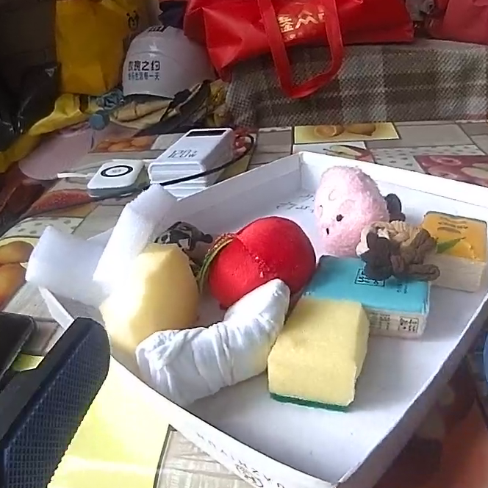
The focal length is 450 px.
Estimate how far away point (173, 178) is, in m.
0.488
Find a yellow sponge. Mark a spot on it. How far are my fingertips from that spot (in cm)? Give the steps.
Where the fingertips would meet: pixel (294, 322), depth ≈ 13.1 cm
Yellow sponge: pixel (316, 356), depth ≈ 21.2 cm
Forward = object depth - fingertip depth = 21.2 - 13.1 = 8.1 cm
Right of the fingertips ≈ 1.1 cm
Down from the fingertips ≈ 3.9 cm
Distance = √(forward² + right² + down²) = √(8.1² + 1.1² + 3.9²) = 9.1 cm
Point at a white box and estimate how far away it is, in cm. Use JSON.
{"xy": [316, 459], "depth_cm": 18.5}
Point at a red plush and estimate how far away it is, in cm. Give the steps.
Pixel: (271, 247)
Edge pixels: (209, 270), (313, 249)
Apparent span = √((313 - 209)² + (270 - 249)²) = 106 px
Real span ≈ 6.5 cm
Distance = focal length · real span / apparent span = 450 · 6.5 / 106 = 27.6 cm
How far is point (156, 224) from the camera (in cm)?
26.1
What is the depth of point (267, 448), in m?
0.193
